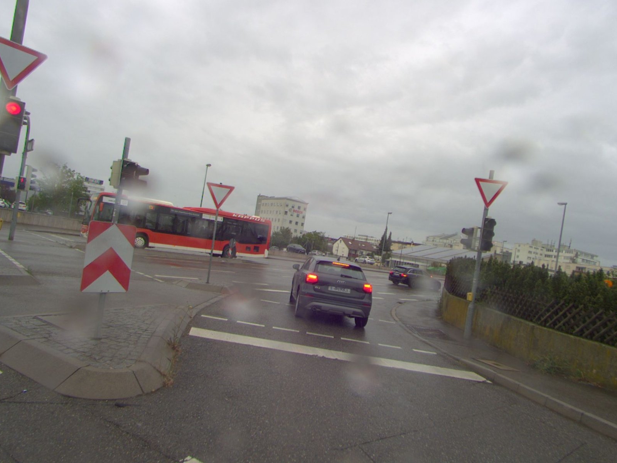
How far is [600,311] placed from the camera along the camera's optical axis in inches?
267

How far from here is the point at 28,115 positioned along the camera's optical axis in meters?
6.45

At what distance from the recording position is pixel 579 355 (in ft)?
22.3

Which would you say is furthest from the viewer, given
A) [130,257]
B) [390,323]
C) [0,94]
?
[390,323]

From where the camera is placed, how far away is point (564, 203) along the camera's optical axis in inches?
1164

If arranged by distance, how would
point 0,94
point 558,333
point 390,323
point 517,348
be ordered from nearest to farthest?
point 0,94, point 558,333, point 517,348, point 390,323

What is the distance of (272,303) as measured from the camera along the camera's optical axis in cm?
1064

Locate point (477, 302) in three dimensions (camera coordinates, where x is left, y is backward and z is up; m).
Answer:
(-4.58, -10.18, -1.86)

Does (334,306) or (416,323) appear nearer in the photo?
(334,306)

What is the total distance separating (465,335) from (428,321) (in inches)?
78.4

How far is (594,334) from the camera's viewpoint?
22.8 ft

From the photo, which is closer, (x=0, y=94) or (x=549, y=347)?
(x=0, y=94)

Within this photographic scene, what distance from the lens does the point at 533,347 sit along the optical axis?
777cm

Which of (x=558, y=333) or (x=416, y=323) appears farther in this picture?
(x=416, y=323)

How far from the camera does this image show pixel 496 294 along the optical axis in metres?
9.82

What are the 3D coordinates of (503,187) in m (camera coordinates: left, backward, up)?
(-4.99, -9.74, 1.08)

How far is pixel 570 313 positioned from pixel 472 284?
3925mm

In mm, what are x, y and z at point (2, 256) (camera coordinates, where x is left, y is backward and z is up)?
(9022, -11317, -722)

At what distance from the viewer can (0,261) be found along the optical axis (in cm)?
1018

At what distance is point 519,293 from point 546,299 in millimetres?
931

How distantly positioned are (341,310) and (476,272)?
5.18 metres

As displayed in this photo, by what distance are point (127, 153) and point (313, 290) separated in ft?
16.4

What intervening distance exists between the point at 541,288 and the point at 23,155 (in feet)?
33.8
